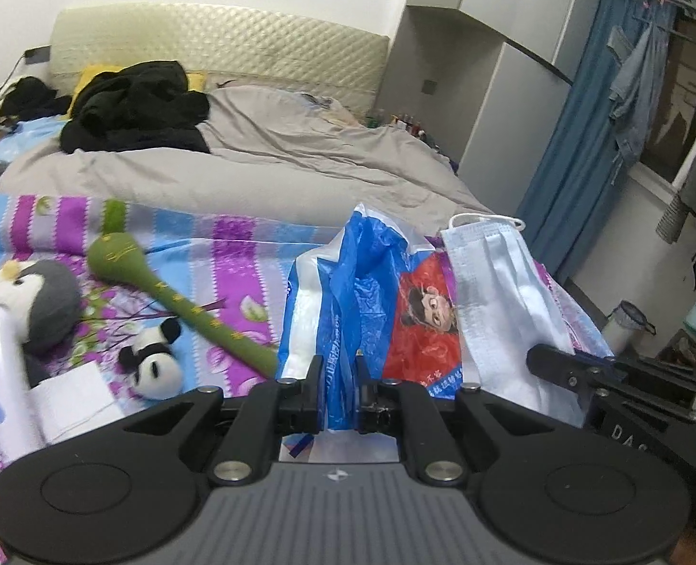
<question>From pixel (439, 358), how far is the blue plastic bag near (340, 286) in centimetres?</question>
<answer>About 5.8 centimeters</answer>
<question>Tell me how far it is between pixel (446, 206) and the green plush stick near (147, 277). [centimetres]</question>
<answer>About 72.2 centimeters</answer>
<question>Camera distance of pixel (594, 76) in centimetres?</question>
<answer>About 163.2 centimeters</answer>
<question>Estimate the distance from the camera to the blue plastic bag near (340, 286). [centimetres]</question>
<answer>About 16.6 centimeters</answer>
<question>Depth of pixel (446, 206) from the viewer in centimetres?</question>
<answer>About 90.1 centimeters</answer>
